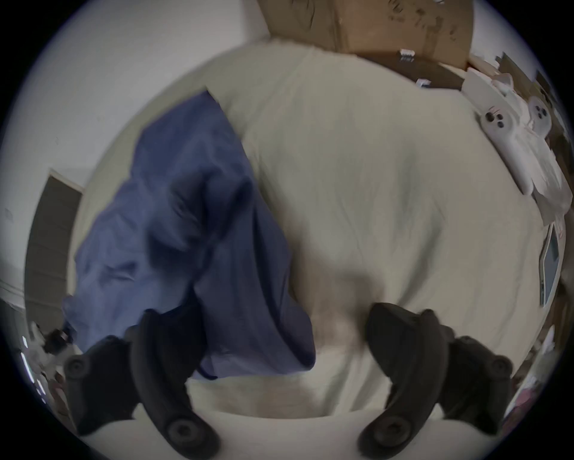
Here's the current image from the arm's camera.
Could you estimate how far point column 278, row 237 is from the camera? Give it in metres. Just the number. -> 0.107
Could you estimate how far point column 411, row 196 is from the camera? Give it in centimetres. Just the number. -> 10.2
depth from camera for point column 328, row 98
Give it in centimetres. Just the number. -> 15.1
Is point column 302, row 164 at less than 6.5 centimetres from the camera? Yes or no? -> no
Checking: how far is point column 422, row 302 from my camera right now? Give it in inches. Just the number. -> 3.2
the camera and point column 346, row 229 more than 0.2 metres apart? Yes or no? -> no
